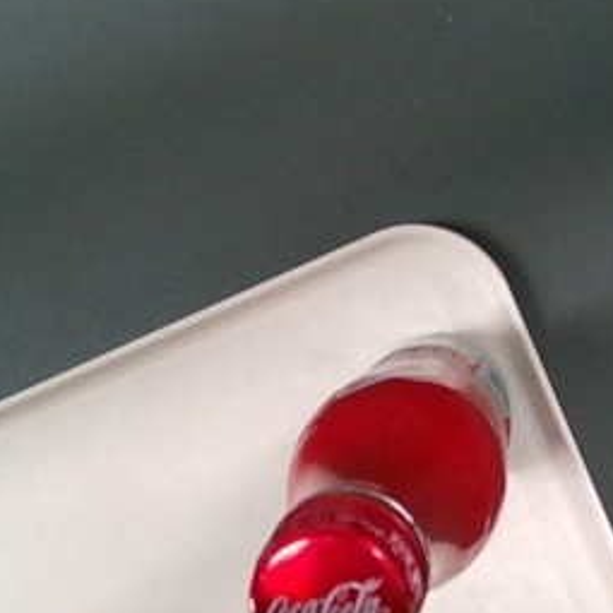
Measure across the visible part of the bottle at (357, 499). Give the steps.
Actual size: about 4.9 cm
Edges: (288, 476), (484, 541)
Size in the image = sqrt((484 - 288)^2 + (541 - 476)^2) = 206 px
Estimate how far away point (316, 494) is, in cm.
18.1
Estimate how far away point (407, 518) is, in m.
0.179
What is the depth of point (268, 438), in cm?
32.9
